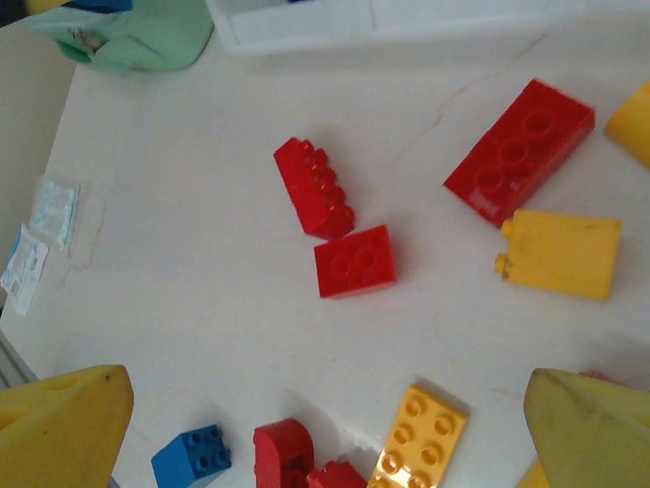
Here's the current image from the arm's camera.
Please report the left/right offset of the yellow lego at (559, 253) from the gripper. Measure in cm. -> right: 9.3 centimeters
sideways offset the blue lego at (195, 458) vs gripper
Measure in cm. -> left: 8.7 centimeters
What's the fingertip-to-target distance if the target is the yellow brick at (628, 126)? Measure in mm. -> 172 millimeters
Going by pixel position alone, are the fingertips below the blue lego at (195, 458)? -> no
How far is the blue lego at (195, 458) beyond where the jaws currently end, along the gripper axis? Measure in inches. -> 4.0 inches
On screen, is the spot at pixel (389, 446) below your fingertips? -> yes
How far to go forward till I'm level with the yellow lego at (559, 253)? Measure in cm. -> 7.3 centimeters
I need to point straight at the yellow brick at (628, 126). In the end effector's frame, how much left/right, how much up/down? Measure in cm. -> right: 12.9 centimeters; up: 4.1 centimeters
